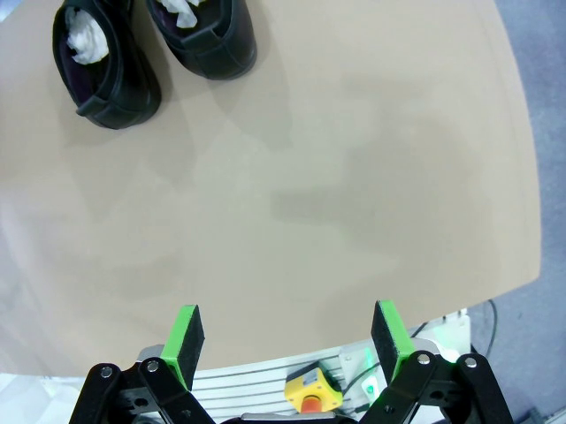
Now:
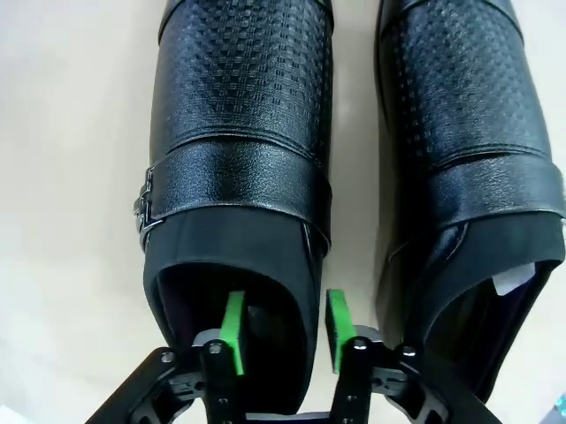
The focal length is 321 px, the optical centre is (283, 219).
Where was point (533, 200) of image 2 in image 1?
out of view
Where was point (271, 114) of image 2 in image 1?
out of view
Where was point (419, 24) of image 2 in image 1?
out of view
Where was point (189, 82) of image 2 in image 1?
out of view
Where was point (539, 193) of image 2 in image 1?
out of view
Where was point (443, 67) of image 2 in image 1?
out of view
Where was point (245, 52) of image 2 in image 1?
out of view
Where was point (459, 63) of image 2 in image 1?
out of view
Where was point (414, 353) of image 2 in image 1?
on the gripper
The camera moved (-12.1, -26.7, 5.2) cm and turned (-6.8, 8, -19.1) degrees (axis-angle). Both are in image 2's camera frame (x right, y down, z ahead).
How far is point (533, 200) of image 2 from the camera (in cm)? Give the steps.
Match in image 1: out of view, so can't triangulate
Estimated depth ≈ 8.8 cm
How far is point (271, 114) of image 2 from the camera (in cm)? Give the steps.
Match in image 1: out of view, so can't triangulate
Estimated depth ≈ 11.0 cm
